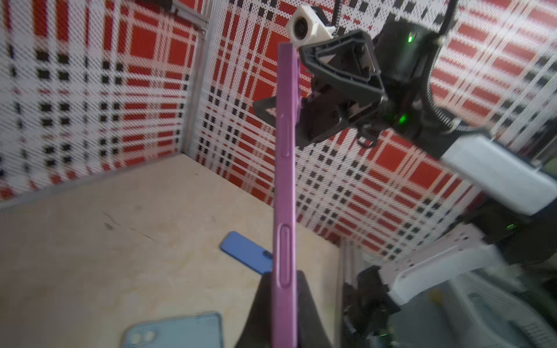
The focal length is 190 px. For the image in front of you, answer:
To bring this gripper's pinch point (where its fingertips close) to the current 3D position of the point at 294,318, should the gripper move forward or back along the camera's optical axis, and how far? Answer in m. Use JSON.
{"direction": "back", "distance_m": 0.034}

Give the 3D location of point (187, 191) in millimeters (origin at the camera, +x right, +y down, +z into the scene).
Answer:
(-307, 59, 632)

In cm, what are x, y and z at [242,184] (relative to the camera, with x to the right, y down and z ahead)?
(-16.8, 5.0, 82.9)

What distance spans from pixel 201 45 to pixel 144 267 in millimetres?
651

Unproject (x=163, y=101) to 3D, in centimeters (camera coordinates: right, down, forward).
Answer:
(-40.3, -22.6, 66.4)

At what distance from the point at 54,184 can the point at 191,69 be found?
48.9 centimetres

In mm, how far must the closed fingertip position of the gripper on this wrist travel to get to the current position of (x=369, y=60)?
186

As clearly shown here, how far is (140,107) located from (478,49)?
94.3 centimetres

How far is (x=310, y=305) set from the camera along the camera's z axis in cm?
7.1

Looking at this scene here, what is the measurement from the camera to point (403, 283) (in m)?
0.382

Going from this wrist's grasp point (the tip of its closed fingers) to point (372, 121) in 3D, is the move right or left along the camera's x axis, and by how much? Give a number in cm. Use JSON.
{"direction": "right", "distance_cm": 11.3}

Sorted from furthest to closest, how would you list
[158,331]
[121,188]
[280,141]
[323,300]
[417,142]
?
[121,188] > [323,300] > [158,331] > [417,142] > [280,141]

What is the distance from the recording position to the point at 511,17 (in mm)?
462

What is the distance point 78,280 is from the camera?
0.347 metres

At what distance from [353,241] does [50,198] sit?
882 mm

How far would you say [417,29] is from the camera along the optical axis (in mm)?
226

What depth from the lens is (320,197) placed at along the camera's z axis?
742 mm

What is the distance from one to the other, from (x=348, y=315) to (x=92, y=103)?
31.25 inches

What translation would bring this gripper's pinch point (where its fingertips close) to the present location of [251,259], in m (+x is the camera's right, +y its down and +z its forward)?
(-0.080, 0.162, 0.418)

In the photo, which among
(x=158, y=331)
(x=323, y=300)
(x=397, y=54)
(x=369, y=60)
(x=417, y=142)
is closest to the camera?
(x=369, y=60)

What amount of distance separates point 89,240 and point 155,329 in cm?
23.0

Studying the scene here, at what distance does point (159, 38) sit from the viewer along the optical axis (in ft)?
1.817

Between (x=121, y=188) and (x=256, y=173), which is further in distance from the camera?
(x=256, y=173)

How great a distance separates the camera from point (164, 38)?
56.4cm

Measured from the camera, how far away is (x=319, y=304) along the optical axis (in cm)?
49.3

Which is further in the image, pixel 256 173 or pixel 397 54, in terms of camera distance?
pixel 256 173

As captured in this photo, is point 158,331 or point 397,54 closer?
point 397,54
